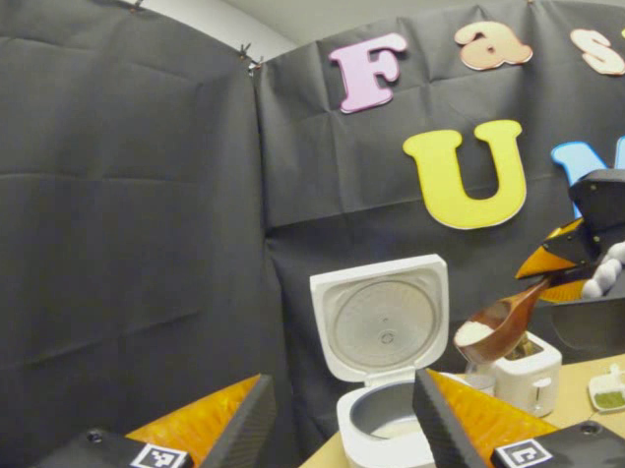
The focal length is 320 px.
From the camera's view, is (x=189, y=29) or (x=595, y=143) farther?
(x=189, y=29)

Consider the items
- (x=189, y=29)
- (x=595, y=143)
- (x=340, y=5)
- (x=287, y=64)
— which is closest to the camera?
(x=595, y=143)

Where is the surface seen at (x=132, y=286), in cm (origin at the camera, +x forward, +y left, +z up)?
(66.9, 44.3, -14.1)

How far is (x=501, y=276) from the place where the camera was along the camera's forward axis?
2.512 feet

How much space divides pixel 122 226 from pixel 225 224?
35.2 centimetres

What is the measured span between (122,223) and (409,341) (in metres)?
0.731

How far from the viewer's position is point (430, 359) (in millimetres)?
593

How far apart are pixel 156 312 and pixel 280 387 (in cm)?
56.2

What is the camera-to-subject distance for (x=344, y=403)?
0.534m

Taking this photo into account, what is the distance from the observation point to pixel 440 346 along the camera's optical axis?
59.0 centimetres

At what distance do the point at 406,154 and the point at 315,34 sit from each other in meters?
2.268

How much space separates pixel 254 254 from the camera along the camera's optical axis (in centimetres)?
104.8

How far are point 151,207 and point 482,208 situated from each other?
90.3 cm

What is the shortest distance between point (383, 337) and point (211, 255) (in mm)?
565

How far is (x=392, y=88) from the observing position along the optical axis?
0.920m

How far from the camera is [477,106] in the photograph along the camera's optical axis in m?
0.784

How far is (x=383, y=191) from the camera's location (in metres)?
0.933

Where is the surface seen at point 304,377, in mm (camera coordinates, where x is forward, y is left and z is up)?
(1055, 39, -601)

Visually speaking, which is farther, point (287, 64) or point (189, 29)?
point (287, 64)

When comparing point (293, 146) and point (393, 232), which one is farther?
point (293, 146)

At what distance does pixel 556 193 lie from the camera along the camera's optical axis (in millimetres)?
679

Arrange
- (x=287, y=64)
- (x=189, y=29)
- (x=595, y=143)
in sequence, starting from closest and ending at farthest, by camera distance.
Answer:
1. (x=595, y=143)
2. (x=189, y=29)
3. (x=287, y=64)

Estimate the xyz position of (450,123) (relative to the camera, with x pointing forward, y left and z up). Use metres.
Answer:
(0.829, -0.408, 0.385)
